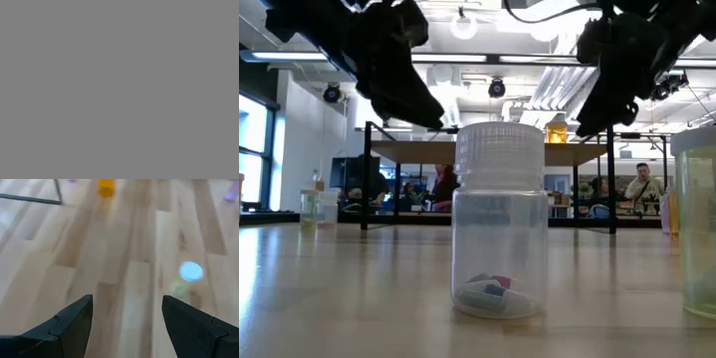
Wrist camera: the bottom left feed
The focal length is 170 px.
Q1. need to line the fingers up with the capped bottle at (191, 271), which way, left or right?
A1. right

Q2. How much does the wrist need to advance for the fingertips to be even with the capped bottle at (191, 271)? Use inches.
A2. 4.1

